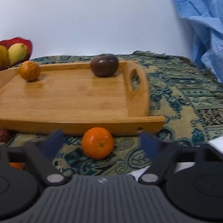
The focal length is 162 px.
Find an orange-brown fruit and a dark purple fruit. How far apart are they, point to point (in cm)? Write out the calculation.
Orange-brown fruit: pixel (30, 70), depth ~ 34.6 cm
Dark purple fruit: pixel (104, 65), depth ~ 34.6 cm
Gap across the image ~ 17.2 cm
Depth gap = 34.6 - 34.6 = 0.0 cm
Straight-line distance = sqrt(gap across the image**2 + depth gap**2) = sqrt(17.2**2 + 0.0**2) = 17.2 cm
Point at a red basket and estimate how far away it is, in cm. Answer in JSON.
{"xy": [29, 45], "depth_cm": 61.4}
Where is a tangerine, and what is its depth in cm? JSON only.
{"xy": [97, 142], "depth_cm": 16.9}
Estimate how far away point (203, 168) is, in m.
0.056
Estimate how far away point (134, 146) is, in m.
0.189
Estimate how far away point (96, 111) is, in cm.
24.5
